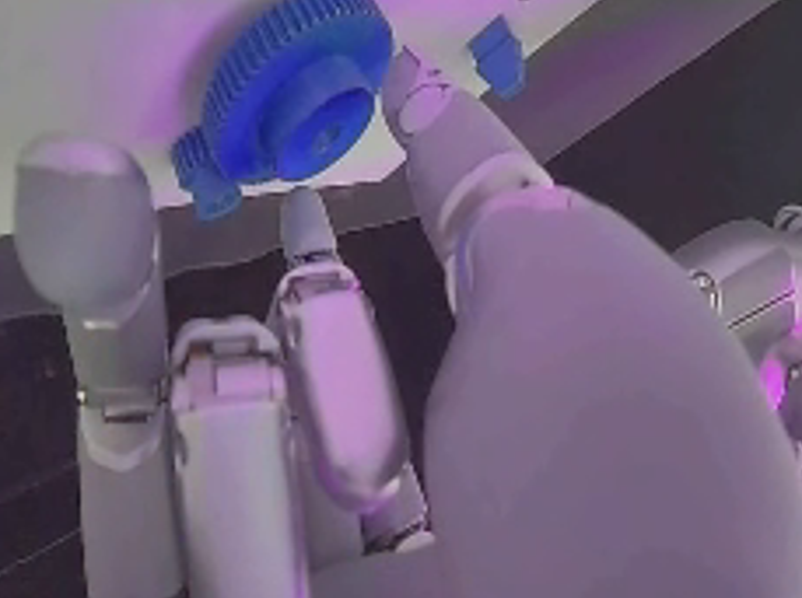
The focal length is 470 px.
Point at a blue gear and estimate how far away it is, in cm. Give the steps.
Position in the image: (299, 85)
Edges: (220, 166), (376, 10)
Size in pixels = sqrt((376 - 220)^2 + (166 - 10)^2) = 221 px
Physical size ≈ 5.6 cm
Distance = focal length * physical size / size in pixels = 470 * 5.6 / 221 = 11.9 cm
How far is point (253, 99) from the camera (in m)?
0.114
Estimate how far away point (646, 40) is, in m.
0.346
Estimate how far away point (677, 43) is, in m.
0.422
